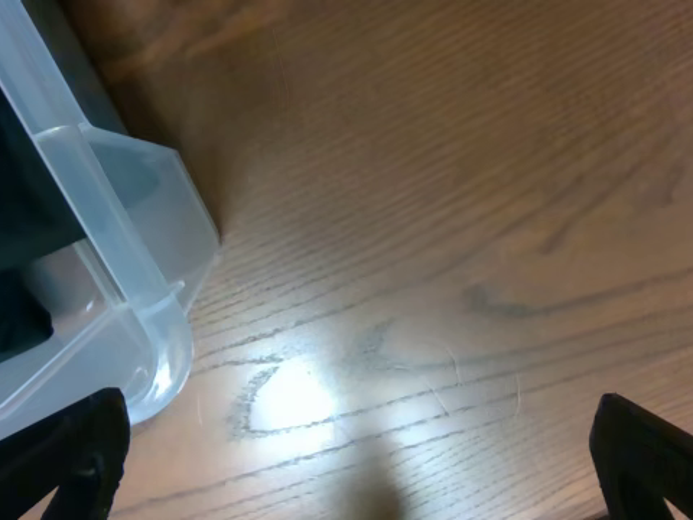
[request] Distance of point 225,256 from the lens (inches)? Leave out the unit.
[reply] 10.9
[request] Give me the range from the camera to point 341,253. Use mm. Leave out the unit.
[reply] 276
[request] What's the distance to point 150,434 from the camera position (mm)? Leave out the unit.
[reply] 304
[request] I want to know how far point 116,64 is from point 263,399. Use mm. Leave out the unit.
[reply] 210
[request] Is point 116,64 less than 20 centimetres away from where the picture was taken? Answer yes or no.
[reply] no
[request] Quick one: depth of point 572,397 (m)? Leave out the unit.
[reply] 0.302
